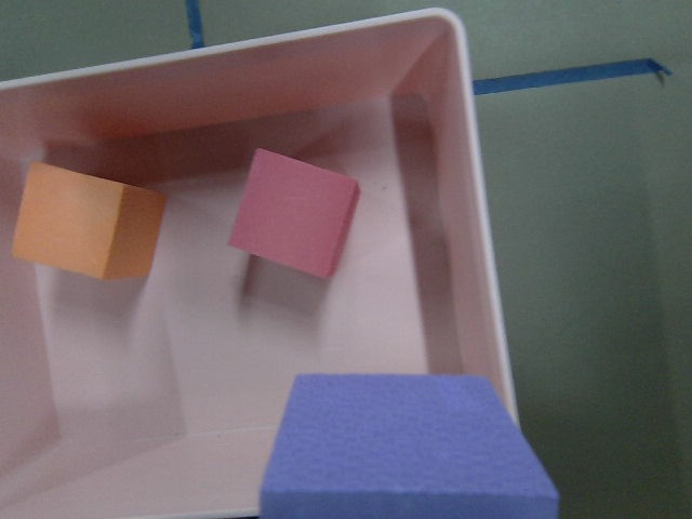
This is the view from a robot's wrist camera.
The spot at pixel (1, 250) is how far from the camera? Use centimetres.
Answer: Roughly 35.0 cm
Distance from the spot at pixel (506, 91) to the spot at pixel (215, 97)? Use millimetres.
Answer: Roughly 195 mm
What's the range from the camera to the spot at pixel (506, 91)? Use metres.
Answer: Roughly 0.344 m
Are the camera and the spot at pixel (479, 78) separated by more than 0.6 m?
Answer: No
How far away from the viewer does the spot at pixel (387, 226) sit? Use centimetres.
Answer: Roughly 35.1 cm
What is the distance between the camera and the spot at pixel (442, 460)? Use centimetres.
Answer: Roughly 10.8 cm
